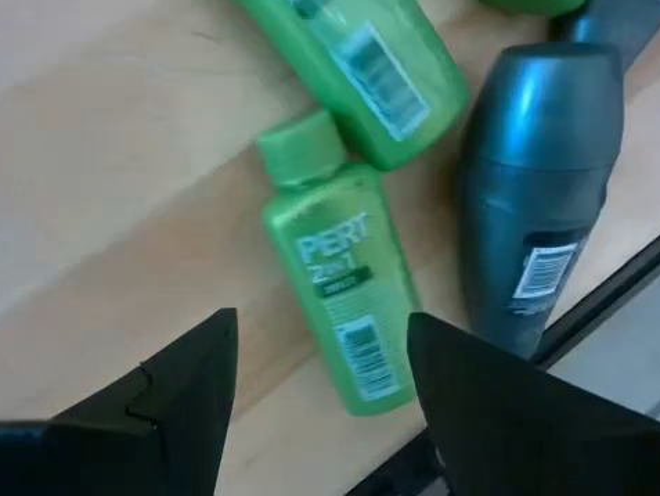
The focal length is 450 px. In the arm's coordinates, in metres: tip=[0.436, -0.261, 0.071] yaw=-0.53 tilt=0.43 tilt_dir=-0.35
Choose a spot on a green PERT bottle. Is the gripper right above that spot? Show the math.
Green PERT bottle: pixel (335, 294)
Going straight down, the gripper lands at: (255, 273)
Gap right in the picture ≈ 0.015 m
Gap up in the picture ≈ 0.000 m
Picture right, in the arm's axes = (cos(yaw), sin(yaw)) = (cos(-0.53), sin(-0.53)) = (0.863, -0.506)
Picture up, in the arm's axes = (-sin(yaw), cos(yaw)) = (0.506, 0.863)
Move = gap right × picture right + gap up × picture up = 0.015 × (0.863, -0.506) + 0.000 × (0.506, 0.863) = (0.013, -0.008) m
Goal = tip + move = (0.436, -0.261) + (0.013, -0.008) = (0.449, -0.269) m
Distance to move = √(0.013² + (-0.008)²) = 0.015 m
Lined up (within 0.02 m)? 0.015 < 0.02, so yes
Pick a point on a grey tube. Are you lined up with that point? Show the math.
Grey tube: pixel (536, 179)
Going straight down, the gripper lands at: (255, 273)
Gap right in the picture ≈ 0.072 m
Gap up in the picture ≈ 0.033 m
Picture right, in the arm's axes = (cos(yaw), sin(yaw)) = (cos(-0.53), sin(-0.53)) = (0.863, -0.506)
Picture up, in the arm's axes = (-sin(yaw), cos(yaw)) = (0.506, 0.863)
Move = gap right × picture right + gap up × picture up = 0.072 × (0.863, -0.506) + 0.033 × (0.506, 0.863) = (0.079, -0.008) m
Goal = tip + move = (0.436, -0.261) + (0.079, -0.008) = (0.515, -0.269) m
Distance to move = √(0.079² + (-0.008)²) = 0.079 m
Lined up (within 0.02 m)? 0.079 ≥ 0.02, so no
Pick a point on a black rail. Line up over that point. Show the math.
Black rail: pixel (653, 261)
Going straight down, the gripper lands at: (255, 273)
Gap right in the picture ≈ 0.200 m
Gap up in the picture ≈ -0.015 m (measured parallel to the ground, though from here the point appears above the landing spot)
Picture right, in the arm's axes = (cos(yaw), sin(yaw)) = (cos(-0.53), sin(-0.53)) = (0.863, -0.506)
Picture up, in the arm's axes = (-sin(yaw), cos(yaw)) = (0.506, 0.863)
Move = gap right × picture right + gap up × picture up = 0.200 × (0.863, -0.506) + (-0.015) × (0.506, 0.863) = (0.165, -0.114) m
Goal = tip + move = (0.436, -0.261) + (0.165, -0.114) = (0.601, -0.375) m
Distance to move = √(0.165² + (-0.114)²) = 0.201 m
Lined up before the move (within 0.02 m)? 0.201 ≥ 0.02, so no
